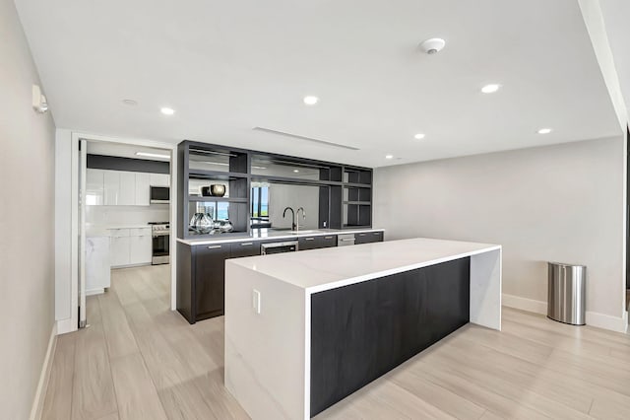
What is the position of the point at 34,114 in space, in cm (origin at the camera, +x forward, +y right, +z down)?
(183, -174, -59)

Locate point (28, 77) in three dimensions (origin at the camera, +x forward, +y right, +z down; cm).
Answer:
(155, -150, -69)

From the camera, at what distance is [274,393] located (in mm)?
1752

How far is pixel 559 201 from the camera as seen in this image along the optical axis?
3.70 metres

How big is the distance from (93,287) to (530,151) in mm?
6567

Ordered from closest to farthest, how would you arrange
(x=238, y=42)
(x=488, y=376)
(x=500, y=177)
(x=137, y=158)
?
(x=238, y=42), (x=488, y=376), (x=500, y=177), (x=137, y=158)

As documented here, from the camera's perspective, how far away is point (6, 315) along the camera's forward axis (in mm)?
1243

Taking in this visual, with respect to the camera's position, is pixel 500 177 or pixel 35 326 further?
pixel 500 177

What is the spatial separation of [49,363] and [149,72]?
2.49 meters

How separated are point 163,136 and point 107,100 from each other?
1.15 meters

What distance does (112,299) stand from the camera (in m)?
4.25

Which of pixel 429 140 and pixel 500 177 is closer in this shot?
pixel 429 140

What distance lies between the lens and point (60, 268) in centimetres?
314

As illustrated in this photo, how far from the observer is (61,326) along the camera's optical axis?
3121 millimetres

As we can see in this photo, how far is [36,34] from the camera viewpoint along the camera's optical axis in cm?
143

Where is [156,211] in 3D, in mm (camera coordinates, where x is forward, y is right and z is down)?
(6754, -3630, 34)

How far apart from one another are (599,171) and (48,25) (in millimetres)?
4993

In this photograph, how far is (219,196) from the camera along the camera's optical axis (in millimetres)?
4312

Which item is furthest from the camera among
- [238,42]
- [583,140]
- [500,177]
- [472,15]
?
[500,177]

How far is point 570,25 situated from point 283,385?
2.27 m

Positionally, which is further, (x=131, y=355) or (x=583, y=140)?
(x=583, y=140)

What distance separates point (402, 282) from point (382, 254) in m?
0.28

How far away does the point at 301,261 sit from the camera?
2.25 meters
